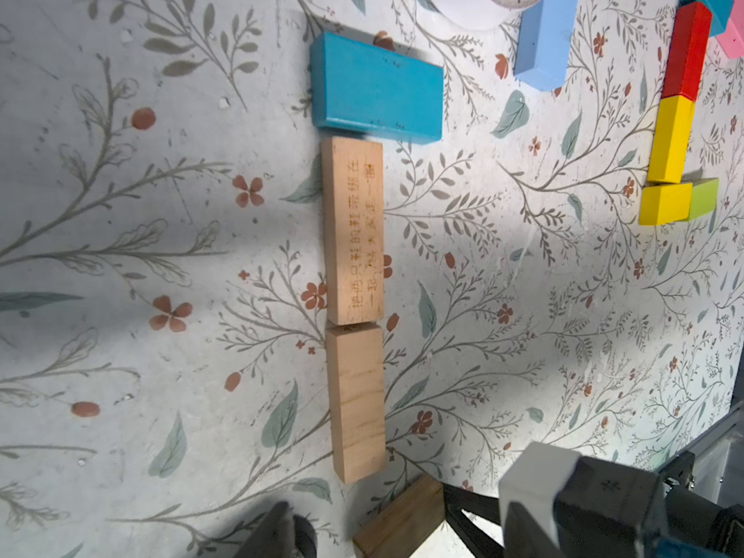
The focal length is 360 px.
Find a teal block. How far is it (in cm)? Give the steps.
Pixel: (376, 89)
Opposite edges: (311, 78), (443, 99)
Size in the image = sqrt((443 - 311)**2 + (99 - 78)**2) = 134 px
Real size ~ 6.0 cm
Depth = focal length * real size / size in the image = 360 * 6.0 / 134 = 16.1 cm
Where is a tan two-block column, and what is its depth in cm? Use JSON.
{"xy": [353, 230], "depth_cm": 15.7}
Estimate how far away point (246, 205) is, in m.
0.144
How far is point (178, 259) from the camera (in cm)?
13.5
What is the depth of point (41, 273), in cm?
11.5
